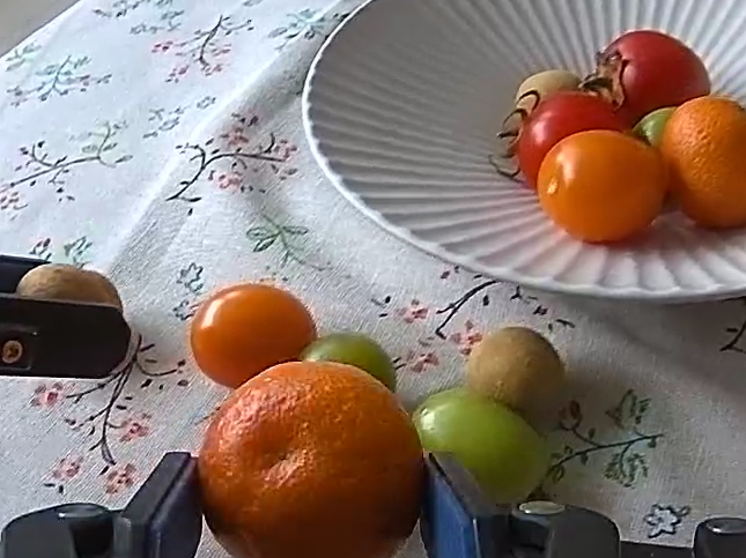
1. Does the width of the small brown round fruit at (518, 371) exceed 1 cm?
yes
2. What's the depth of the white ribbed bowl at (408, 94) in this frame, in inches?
~11.4 in
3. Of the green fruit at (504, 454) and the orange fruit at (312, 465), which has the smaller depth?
the orange fruit
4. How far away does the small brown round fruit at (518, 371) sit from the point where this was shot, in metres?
~0.205 m
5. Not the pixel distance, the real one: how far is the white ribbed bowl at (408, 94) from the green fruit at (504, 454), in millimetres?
~143 mm
